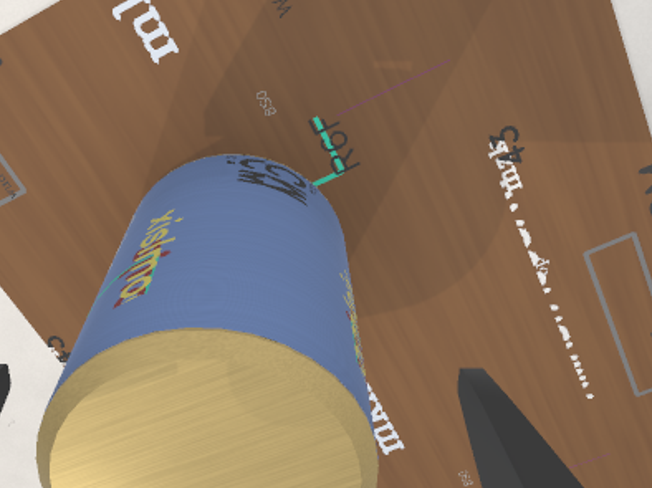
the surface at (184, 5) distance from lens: 8.5 in.
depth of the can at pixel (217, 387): 5.6 in.
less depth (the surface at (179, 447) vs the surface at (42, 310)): The surface at (179, 447).
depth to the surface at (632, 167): 9.7 in.
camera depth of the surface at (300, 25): 8.6 in.
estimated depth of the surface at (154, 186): 9.2 in.
